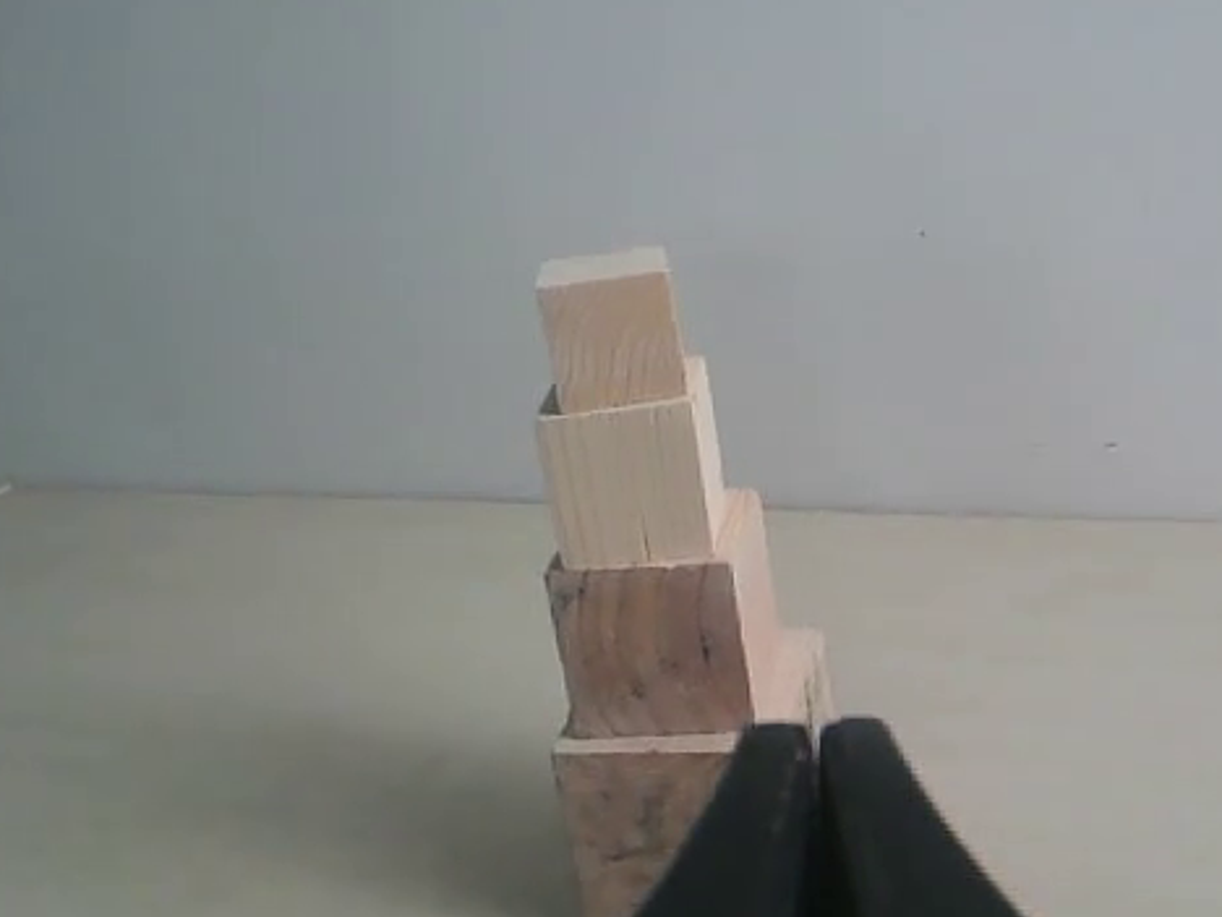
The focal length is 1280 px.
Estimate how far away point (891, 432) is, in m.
0.730
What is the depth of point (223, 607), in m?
0.733
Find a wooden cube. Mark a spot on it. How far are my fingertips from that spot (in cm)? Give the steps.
Where the fingertips would meet: at (812, 822), depth ≈ 12.0 cm
Wooden cube: at (633, 471), depth ≈ 38.0 cm
Forward = object depth - fingertip depth = 38.0 - 12.0 = 26.0 cm
Right of the fingertips ≈ -5.0 cm
Down from the fingertips ≈ -3.0 cm
Distance = √(forward² + right² + down²) = √(26.0² + (-5.0)² + (-3.0)²) = 26.6 cm
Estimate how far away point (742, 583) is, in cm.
39.9
